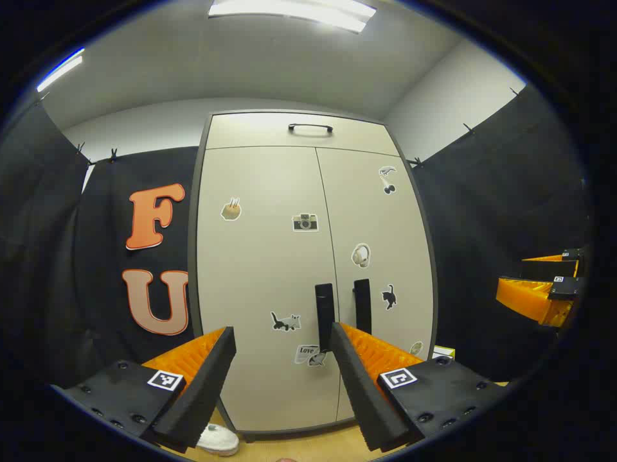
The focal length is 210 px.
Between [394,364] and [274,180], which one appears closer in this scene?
[394,364]

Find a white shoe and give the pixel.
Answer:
(220, 439)

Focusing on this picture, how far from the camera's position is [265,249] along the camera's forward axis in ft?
1.179

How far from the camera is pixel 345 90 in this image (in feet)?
6.042

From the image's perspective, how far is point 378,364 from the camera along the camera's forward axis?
0.083m

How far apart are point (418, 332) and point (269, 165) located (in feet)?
1.738

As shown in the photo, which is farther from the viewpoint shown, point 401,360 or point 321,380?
point 321,380

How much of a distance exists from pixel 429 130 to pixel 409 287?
221.2 centimetres

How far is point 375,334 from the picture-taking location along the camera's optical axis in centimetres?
36.0

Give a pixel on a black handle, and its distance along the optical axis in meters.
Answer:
(310, 126), 0.483 meters

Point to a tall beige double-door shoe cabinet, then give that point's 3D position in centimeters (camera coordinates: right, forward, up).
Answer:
(261, 269), at (-8.1, 34.7, -7.8)

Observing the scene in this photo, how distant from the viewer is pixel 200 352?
9.0 centimetres

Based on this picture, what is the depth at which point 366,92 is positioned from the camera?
1855 millimetres

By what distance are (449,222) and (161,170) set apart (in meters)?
1.533

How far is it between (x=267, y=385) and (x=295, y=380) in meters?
0.057

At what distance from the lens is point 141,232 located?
25.08 inches

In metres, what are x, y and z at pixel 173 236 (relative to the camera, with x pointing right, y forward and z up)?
(-0.528, 0.682, -0.023)

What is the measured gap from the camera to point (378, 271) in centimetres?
39.1

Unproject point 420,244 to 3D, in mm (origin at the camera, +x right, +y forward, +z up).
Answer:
(254, 416, -32)
